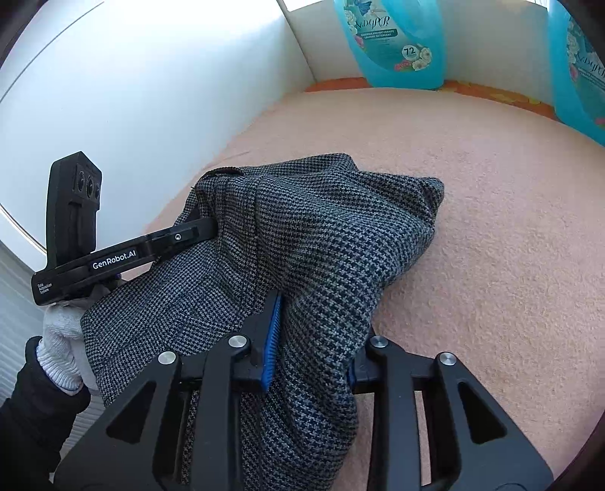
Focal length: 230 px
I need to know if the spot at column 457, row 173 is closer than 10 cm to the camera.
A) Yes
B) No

B)

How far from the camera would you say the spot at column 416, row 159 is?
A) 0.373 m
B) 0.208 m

B)

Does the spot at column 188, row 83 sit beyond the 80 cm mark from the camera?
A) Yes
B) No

B)

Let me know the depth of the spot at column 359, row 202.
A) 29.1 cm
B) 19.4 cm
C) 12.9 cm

C)

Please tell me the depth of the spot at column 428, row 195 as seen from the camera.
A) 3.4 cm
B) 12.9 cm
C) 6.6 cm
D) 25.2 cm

B)

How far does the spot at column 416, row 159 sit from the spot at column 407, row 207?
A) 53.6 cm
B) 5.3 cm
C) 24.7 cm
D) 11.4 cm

D)

